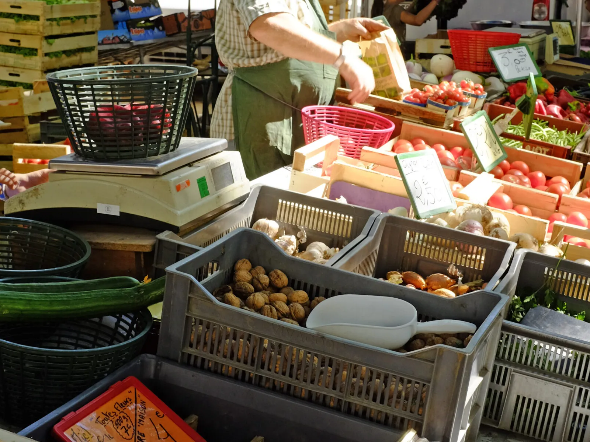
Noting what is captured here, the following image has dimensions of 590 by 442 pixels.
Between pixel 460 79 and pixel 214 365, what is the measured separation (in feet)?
15.2

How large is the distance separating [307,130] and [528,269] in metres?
1.72

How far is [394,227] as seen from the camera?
8.02 ft

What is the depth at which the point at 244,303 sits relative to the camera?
1.78m

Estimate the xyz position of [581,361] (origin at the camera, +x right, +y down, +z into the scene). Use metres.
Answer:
(0.85, 0.42, 1.94)

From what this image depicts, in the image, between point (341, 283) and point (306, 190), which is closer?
point (341, 283)

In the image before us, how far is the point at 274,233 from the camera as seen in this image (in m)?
2.53

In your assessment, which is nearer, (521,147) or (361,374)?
(361,374)

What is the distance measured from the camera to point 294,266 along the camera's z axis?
1.94 meters

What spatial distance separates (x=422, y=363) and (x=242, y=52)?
9.47 feet

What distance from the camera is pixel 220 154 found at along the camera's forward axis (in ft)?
8.64

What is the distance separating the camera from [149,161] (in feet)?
7.47

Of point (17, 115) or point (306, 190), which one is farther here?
point (17, 115)

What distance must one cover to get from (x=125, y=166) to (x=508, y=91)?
436 centimetres

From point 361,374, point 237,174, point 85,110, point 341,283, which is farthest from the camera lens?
point 237,174

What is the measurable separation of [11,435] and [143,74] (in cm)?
166

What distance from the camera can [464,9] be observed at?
8.50 m

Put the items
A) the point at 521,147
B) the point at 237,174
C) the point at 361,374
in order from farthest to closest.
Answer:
the point at 521,147, the point at 237,174, the point at 361,374

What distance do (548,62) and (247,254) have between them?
5.96 m

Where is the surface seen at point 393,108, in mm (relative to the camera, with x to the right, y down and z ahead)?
(662, -756, 4457)

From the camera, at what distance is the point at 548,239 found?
2.86 metres

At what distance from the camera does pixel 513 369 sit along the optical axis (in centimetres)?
192

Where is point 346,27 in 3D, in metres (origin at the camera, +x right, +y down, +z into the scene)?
(0.33, -1.26, 4.28)
